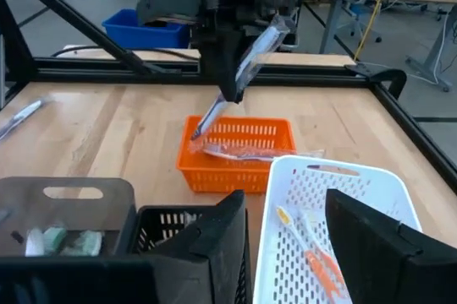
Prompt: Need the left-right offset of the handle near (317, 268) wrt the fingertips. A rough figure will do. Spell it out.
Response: right by five centimetres

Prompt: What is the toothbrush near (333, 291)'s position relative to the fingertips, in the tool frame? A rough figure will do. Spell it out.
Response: right by seven centimetres, down by eighteen centimetres, forward by twelve centimetres

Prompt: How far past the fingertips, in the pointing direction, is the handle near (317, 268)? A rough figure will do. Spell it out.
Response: fourteen centimetres

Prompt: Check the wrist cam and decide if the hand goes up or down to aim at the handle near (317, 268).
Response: down

